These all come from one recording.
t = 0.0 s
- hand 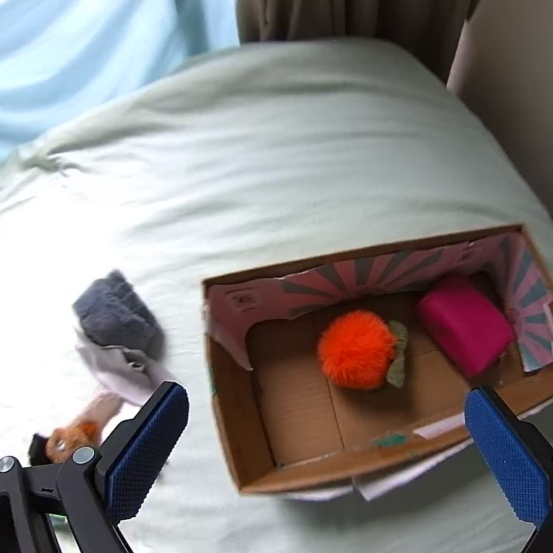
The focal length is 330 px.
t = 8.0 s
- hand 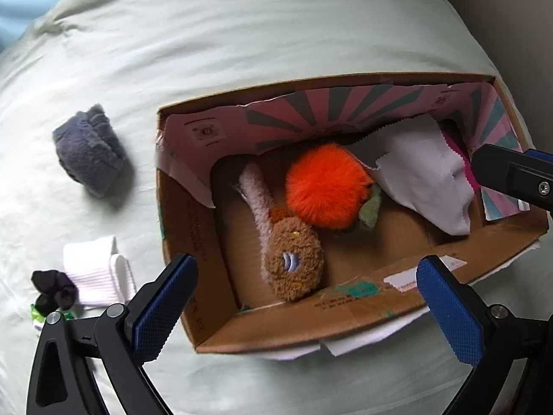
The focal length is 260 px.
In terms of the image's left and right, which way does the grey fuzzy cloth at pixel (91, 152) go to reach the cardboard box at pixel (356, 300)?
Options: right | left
right
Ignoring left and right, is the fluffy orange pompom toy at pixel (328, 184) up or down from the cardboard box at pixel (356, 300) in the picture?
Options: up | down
up
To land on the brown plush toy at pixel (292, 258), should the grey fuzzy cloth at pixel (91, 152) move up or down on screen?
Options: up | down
down
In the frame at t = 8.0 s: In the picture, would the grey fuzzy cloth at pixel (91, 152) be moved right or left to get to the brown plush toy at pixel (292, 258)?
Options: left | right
right
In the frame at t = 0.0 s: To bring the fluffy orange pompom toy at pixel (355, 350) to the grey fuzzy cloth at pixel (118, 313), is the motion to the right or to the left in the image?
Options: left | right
left
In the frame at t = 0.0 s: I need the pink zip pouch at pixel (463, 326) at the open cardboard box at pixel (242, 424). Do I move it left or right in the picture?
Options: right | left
left
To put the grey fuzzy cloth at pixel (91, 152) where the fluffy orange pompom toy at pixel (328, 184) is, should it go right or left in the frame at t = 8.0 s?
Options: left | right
right
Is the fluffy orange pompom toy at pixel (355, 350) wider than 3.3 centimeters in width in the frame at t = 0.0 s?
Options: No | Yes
Yes
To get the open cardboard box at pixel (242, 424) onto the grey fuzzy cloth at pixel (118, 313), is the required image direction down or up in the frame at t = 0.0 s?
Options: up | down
up
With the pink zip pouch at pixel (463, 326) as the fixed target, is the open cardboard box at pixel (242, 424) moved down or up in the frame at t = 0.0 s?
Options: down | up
up
